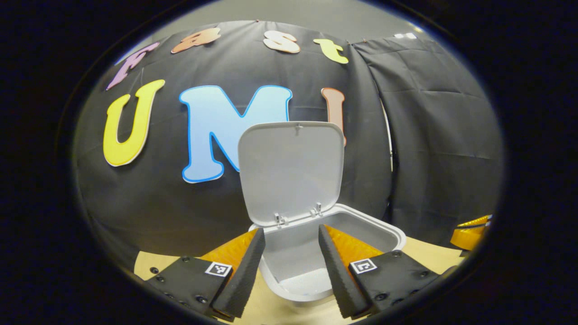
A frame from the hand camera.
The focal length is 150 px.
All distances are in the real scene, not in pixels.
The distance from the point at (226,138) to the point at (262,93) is 7.3 in.
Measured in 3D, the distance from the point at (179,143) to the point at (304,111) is 15.3 in.
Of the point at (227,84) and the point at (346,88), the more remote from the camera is the point at (346,88).
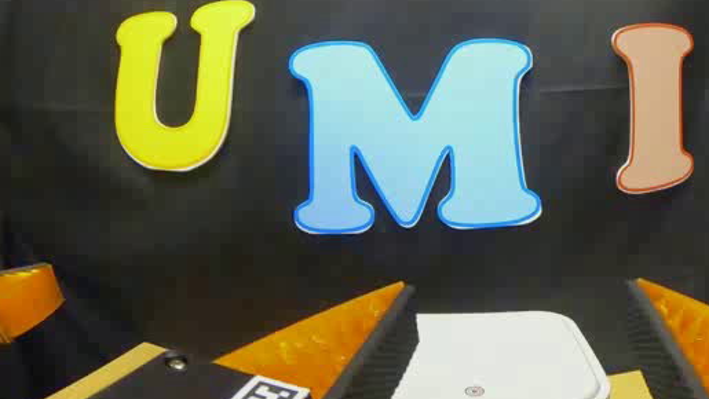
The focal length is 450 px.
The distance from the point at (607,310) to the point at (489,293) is 8.0 in.
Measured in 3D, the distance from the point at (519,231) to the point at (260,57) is 19.0 in.
